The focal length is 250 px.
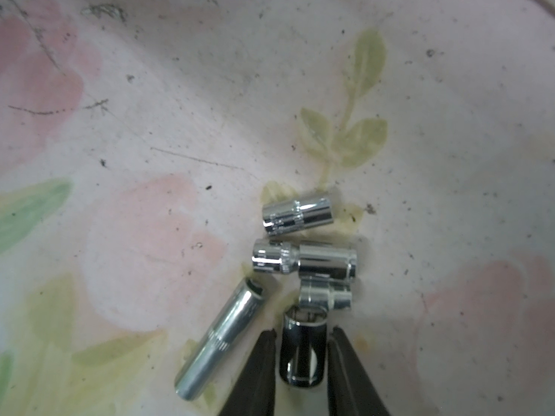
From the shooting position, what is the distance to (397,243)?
0.316ft

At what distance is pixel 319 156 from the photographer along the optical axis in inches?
3.98

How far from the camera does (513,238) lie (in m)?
0.089

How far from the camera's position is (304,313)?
0.308ft

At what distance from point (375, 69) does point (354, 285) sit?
81 mm

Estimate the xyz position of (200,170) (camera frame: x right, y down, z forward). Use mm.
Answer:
(-32, -15, 109)

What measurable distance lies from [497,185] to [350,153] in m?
0.057

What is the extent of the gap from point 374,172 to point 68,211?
132 millimetres

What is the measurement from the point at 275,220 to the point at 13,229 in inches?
4.66

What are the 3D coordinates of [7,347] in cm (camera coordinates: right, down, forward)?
(-11.8, 5.7, 12.3)

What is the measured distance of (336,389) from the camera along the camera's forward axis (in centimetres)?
7.9

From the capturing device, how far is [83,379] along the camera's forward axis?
0.117m

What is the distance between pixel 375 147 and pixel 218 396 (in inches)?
4.50

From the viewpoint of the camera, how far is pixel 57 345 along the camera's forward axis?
119mm

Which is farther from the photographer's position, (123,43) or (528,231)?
(123,43)

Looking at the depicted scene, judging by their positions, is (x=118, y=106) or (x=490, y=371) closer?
(x=490, y=371)

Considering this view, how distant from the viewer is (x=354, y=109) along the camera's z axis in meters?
0.099

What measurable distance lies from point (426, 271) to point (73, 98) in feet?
0.540

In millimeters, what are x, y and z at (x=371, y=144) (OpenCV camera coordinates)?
(38, -24, 98)

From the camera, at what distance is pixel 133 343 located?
4.48 inches
